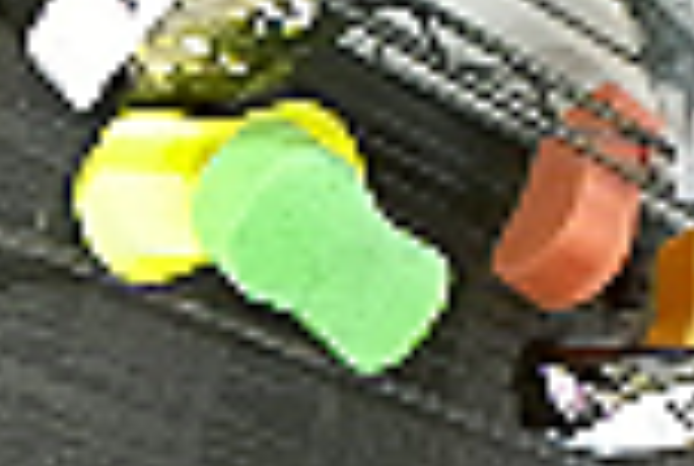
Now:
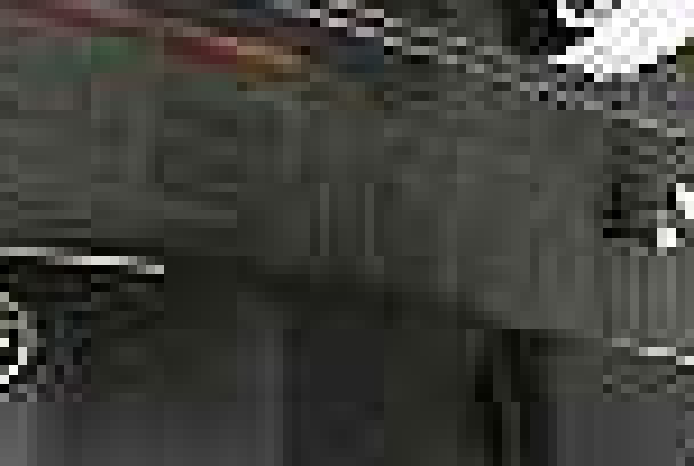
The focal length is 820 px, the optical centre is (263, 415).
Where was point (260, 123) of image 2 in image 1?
[297, 412]
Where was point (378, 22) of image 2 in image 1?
hidden
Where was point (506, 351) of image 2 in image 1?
out of view
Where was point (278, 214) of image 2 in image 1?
out of view
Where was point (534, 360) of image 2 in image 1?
out of view
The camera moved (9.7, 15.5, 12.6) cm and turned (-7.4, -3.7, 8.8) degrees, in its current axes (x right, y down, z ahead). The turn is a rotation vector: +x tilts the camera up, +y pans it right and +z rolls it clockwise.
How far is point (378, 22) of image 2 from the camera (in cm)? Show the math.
Match in image 1: hidden, so can't triangulate
Depth by eye ≈ 83.2 cm
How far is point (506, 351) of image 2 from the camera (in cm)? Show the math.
Match in image 1: out of view, so can't triangulate
Depth by eye ≈ 58.9 cm
